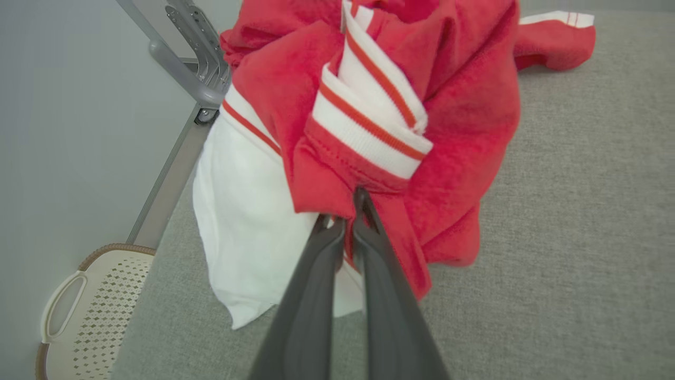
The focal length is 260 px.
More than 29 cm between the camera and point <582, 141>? No
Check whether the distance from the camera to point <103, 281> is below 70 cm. Yes
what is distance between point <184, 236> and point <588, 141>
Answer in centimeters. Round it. 28
